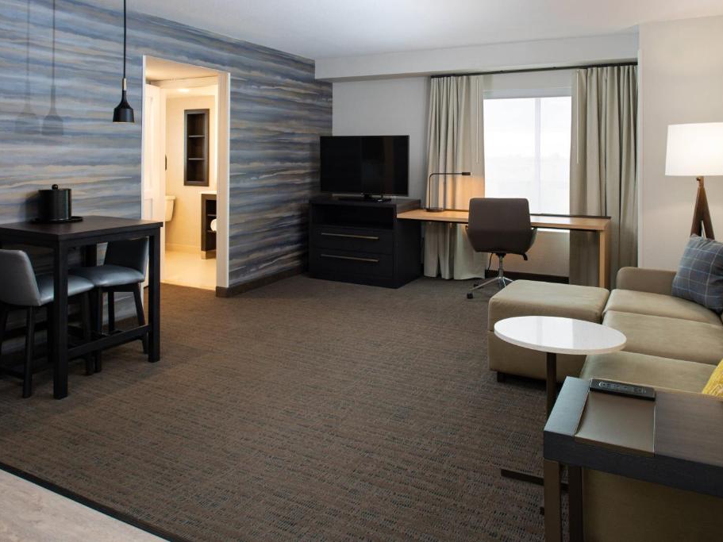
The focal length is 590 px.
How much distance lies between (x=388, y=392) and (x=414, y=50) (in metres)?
3.89

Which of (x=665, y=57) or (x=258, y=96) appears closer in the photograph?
(x=665, y=57)

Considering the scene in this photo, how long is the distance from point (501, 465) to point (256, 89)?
14.3 ft

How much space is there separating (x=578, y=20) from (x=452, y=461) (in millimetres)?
3680

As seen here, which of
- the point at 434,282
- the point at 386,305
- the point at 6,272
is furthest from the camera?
the point at 434,282

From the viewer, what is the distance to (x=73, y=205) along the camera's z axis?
3931 mm

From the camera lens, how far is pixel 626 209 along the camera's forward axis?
5361 mm

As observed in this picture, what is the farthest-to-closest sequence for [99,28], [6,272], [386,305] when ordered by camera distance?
[386,305] > [99,28] > [6,272]

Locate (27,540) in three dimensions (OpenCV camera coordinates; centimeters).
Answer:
(-99, 80, 177)

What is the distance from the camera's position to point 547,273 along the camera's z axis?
234 inches

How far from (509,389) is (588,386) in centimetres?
159

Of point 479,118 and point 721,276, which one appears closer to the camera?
point 721,276

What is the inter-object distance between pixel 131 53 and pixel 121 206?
3.64 feet

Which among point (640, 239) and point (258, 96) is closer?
point (640, 239)

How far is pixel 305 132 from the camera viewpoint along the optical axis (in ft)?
20.7

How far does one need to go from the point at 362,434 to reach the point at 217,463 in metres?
0.64

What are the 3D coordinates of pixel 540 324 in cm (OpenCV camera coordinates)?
(76, 23, 248)

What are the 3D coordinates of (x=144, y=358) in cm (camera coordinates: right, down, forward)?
(-135, 54, 370)

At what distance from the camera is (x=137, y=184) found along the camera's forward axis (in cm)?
439

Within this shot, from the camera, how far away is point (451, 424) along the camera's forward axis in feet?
8.98

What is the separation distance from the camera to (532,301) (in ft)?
10.6

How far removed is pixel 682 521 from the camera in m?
1.35

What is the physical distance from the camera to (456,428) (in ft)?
8.81
